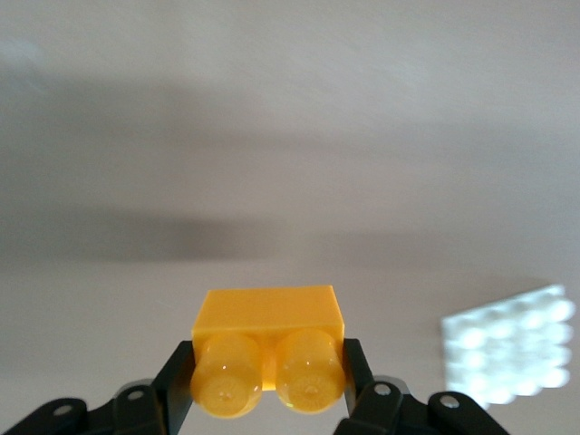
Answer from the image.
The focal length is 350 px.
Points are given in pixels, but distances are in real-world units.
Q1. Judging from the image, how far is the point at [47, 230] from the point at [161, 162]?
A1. 106 millimeters

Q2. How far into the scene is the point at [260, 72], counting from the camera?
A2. 255 millimeters

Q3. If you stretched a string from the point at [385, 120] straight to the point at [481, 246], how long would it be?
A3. 164 millimeters

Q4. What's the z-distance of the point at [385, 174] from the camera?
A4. 299 millimeters

